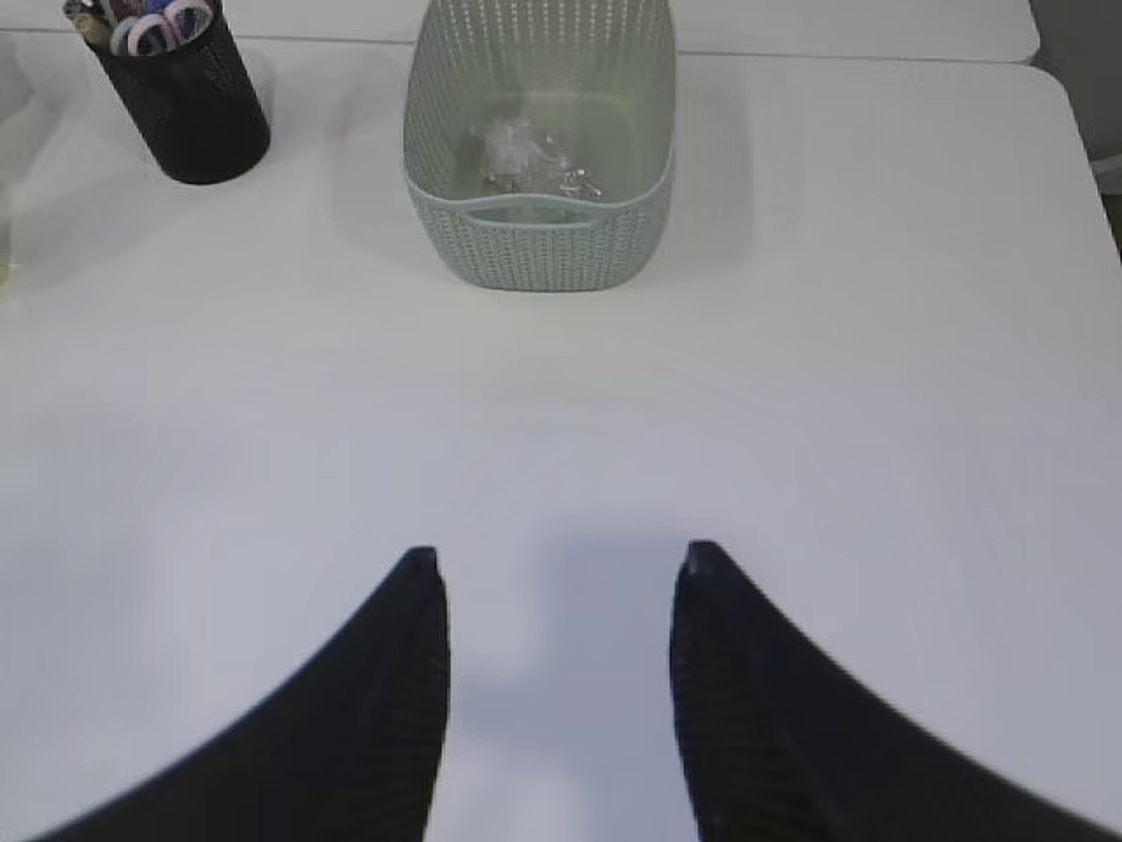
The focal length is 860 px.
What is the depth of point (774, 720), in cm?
7.6
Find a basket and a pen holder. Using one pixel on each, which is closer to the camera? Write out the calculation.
Basket: at (586, 69), depth ≈ 61.0 cm
Pen holder: at (193, 104), depth ≈ 53.2 cm
Depths: 53.2 < 61.0
Closer to the camera: pen holder
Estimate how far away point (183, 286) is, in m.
0.542
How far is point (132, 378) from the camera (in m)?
0.507
